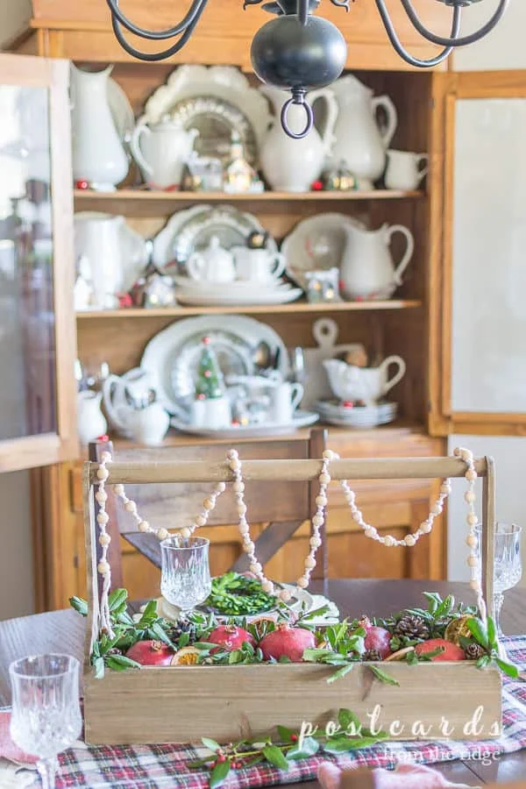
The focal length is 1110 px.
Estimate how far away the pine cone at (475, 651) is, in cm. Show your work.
Endpoints: (464, 651), (486, 651)
Actual size ≈ 2.5 cm
Size in pixels = 486 − 464 = 22 px
Depth = focal length × actual size ÷ size in pixels = 1110 × 2.5 ÷ 22 = 126.1 cm
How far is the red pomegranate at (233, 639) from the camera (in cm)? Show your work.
Endpoints: (206, 641), (253, 638)
Actual size ≈ 5.6 cm
Size in pixels = √((253 − 206)² + (641 − 638)²) = 47 px
Depth = focal length × actual size ÷ size in pixels = 1110 × 5.6 ÷ 47 = 132.3 cm
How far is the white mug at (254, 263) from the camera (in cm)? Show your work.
Endpoints: (234, 263), (285, 267)
Actual size ≈ 13.9 cm
Size in pixels = √((285 − 234)² + (267 − 263)²) = 51 px
Depth = focal length × actual size ÷ size in pixels = 1110 × 13.9 ÷ 51 = 302.5 cm
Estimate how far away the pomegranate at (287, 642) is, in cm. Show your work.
Endpoints: (259, 642), (315, 645)
Actual size ≈ 6.5 cm
Size in pixels = √((315 − 259)² + (645 − 642)²) = 56 px
Depth = focal length × actual size ÷ size in pixels = 1110 × 6.5 ÷ 56 = 128.8 cm
